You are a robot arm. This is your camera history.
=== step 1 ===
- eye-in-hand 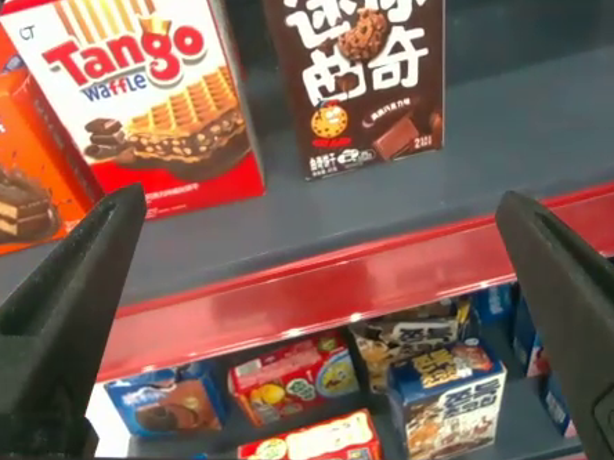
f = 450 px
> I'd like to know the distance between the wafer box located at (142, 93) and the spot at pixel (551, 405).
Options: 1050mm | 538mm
538mm
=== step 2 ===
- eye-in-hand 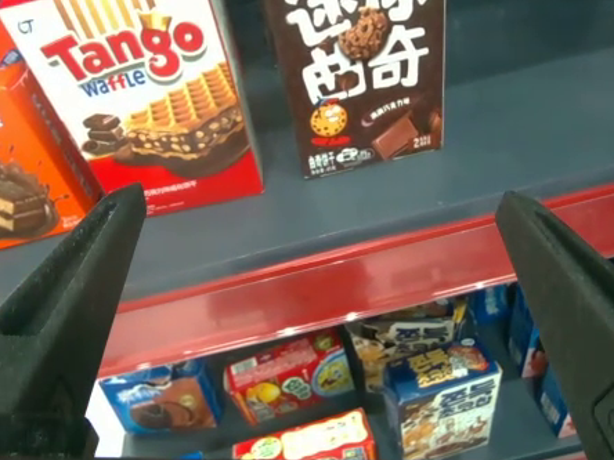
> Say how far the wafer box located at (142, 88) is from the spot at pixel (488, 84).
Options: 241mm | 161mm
241mm
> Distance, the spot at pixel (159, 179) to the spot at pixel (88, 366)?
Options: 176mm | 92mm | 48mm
176mm
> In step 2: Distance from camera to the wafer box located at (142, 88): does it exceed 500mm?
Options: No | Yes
No
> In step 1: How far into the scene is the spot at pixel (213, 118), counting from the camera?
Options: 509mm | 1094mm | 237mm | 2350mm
237mm
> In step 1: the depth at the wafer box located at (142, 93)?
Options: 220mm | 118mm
220mm
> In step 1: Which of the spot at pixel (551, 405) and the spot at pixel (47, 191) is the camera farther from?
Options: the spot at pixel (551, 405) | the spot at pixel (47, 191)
the spot at pixel (551, 405)
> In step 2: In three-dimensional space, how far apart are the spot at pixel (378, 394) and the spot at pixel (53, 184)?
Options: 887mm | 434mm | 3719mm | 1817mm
434mm
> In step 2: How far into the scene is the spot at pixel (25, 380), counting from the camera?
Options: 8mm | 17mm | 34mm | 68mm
68mm
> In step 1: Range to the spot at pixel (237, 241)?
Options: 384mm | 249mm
249mm
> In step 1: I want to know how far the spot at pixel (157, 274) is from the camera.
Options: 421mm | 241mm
241mm
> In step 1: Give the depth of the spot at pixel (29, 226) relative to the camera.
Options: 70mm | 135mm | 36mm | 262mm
262mm
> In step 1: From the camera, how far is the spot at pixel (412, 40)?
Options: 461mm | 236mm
236mm
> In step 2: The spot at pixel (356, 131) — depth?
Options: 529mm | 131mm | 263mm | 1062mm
263mm
